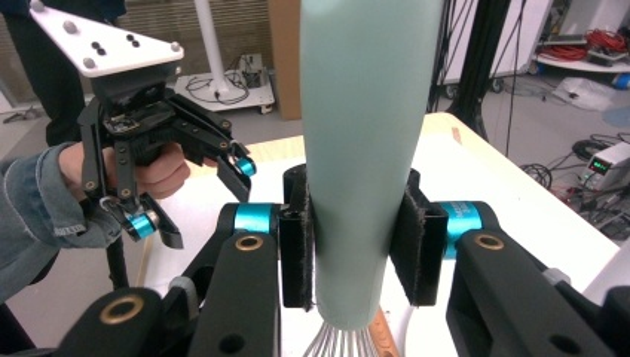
which is nearer, pixel (571, 33) or pixel (284, 100)
Pixel (284, 100).
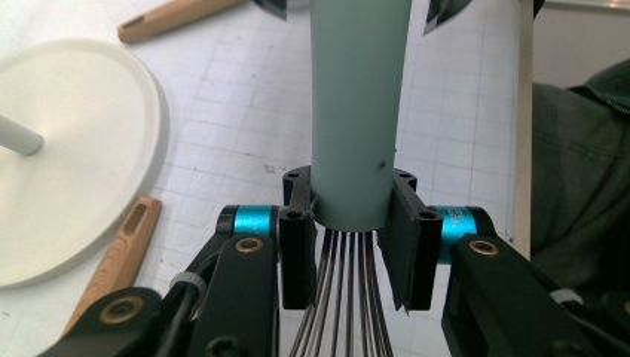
which is nearer, pixel (61, 237) or pixel (554, 81)
Pixel (61, 237).
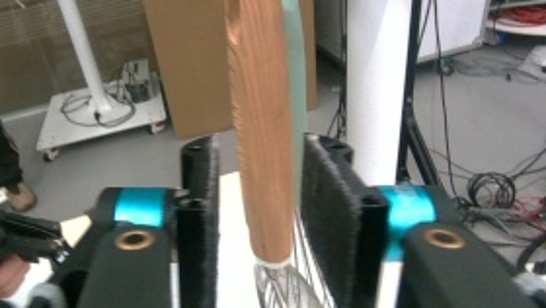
which is nearer, pixel (131, 57) or pixel (539, 238)
Pixel (539, 238).
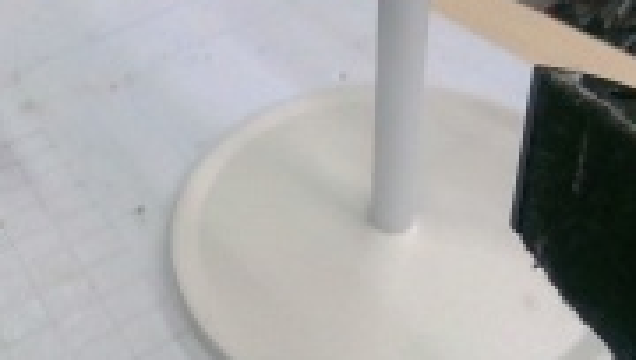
which is nearer, pixel (227, 252) or pixel (302, 135)
Pixel (227, 252).
